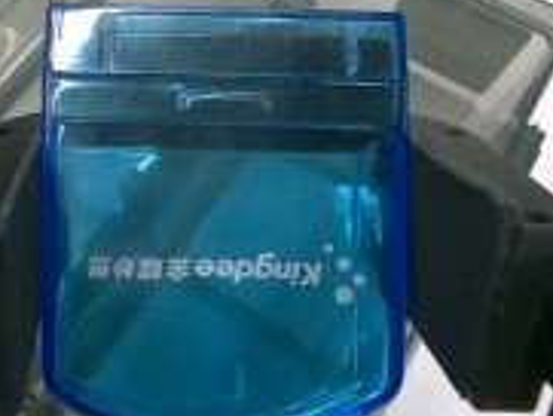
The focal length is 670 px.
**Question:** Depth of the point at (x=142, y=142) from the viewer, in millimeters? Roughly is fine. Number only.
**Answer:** 96

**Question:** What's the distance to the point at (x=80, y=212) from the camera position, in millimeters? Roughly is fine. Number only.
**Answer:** 93

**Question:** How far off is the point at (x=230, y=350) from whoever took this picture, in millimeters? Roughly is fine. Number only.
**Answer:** 93

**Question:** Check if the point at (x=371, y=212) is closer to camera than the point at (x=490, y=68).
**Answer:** Yes

